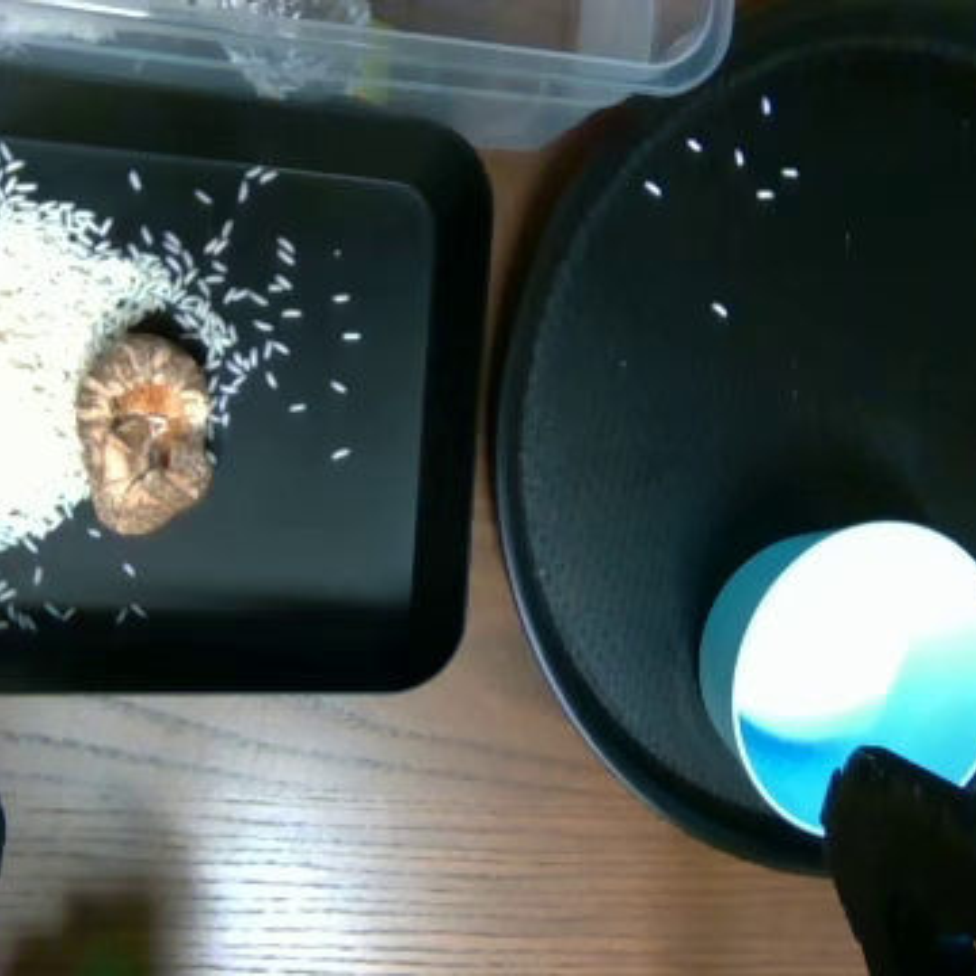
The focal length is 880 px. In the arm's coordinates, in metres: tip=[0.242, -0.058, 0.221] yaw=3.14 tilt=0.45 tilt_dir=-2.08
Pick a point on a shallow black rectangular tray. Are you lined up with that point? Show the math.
Shallow black rectangular tray: at (305, 581)
Spot straight below the gripper: (265, 539)
Offset right in the image ≈ 0.014 m
Offset up in the image ≈ -0.016 m
Image right, in the arm's axes = (cos(yaw), sin(yaw)) = (cos(3.14), sin(3.14)) = (-1.000, 0.002)
Image up, in the arm's axes = (-sin(yaw), cos(yaw)) = (-0.002, -1.000)
Move = offset right × image right + offset up × image up = 0.014 × (-1.000, 0.002) + (-0.016) × (-0.002, -1.000) = (-0.014, 0.016) m
New position = tip + move = (0.242, -0.058) + (-0.014, 0.016) = (0.228, -0.042) m
Length of the move = √((-0.014)² + 0.016²) = 0.021 m
Lined up (within 0.02 m)? 0.021 ≥ 0.02, so no
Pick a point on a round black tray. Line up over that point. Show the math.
Round black tray: at (839, 353)
Spot straight below the gripper: (265, 539)
Offset right in the image ≈ 0.231 m
Offset up in the image ≈ 0.073 m
Image right, in the arm's axes = (cos(yaw), sin(yaw)) = (cos(3.14), sin(3.14)) = (-1.000, 0.002)
Image up, in the arm's axes = (-sin(yaw), cos(yaw)) = (-0.002, -1.000)
Move = offset right × image right + offset up × image up = 0.231 × (-1.000, 0.002) + 0.073 × (-0.002, -1.000) = (-0.231, -0.073) m
New position = tip + move = (0.242, -0.058) + (-0.231, -0.073) = (0.011, -0.131) m
Length of the move = √((-0.231)² + (-0.073)²) = 0.242 m
Lined up before moving (within 0.02 m)? 0.242 ≥ 0.02, so no
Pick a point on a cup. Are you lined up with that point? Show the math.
Cup: at (858, 641)
Spot straight below the gripper: (265, 539)
Offset right in the image ≈ 0.239 m
Offset up in the image ≈ -0.045 m
Image right, in the arm's axes = (cos(yaw), sin(yaw)) = (cos(3.14), sin(3.14)) = (-1.000, 0.002)
Image up, in the arm's axes = (-sin(yaw), cos(yaw)) = (-0.002, -1.000)
Move = offset right × image right + offset up × image up = 0.239 × (-1.000, 0.002) + (-0.045) × (-0.002, -1.000) = (-0.239, 0.045) m
New position = tip + move = (0.242, -0.058) + (-0.239, 0.045) = (0.003, -0.013) m
Length of the move = √((-0.239)² + 0.045²) = 0.243 m
Lined up (within 0.02 m)? 0.243 ≥ 0.02, so no
